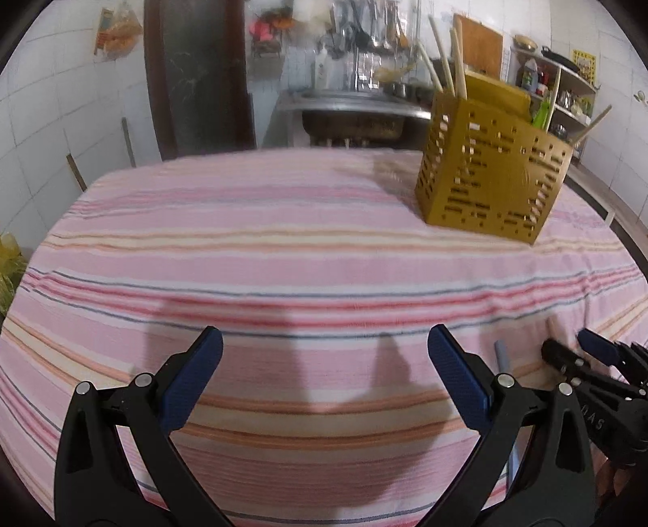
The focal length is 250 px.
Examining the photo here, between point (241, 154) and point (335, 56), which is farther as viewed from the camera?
point (335, 56)

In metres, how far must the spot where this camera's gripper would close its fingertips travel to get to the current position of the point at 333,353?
0.021

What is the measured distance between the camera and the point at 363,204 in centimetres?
24.7

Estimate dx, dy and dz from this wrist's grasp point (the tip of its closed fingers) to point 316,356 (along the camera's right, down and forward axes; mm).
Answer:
(-4, 21, 4)

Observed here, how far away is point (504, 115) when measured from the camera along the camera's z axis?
14.4 cm

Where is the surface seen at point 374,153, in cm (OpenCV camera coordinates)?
(7.6, -15.8, 34.8)

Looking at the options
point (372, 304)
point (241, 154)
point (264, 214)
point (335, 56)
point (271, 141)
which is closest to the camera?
point (372, 304)

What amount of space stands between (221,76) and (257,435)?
5.161ft

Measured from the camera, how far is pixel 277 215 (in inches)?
9.00

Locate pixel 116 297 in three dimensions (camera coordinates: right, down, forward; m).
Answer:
(-0.167, 0.032, 0.148)

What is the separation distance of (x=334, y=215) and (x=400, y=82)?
1379 millimetres

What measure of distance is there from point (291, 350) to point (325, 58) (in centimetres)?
140.1

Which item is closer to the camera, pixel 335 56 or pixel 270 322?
pixel 270 322

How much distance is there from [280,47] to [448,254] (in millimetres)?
1286

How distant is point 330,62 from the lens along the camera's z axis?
102.3 cm

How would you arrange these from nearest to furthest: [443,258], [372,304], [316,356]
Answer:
1. [316,356]
2. [372,304]
3. [443,258]

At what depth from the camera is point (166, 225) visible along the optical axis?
0.215m

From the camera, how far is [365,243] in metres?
0.204

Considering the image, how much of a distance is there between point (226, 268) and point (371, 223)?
0.432 feet

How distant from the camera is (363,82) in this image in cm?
111.2

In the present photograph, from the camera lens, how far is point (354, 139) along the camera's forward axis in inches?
38.20

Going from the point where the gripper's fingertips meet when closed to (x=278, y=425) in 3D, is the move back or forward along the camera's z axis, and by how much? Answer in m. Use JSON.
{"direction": "back", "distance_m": 0.026}

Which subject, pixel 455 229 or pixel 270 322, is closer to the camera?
pixel 270 322

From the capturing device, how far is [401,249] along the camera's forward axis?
0.202 meters

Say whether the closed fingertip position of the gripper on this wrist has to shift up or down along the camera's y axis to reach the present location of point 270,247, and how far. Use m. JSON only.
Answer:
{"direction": "up", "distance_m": 0.044}

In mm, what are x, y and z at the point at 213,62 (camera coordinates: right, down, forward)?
(-620, -1102, 984)

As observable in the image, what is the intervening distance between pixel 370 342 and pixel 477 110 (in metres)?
0.197
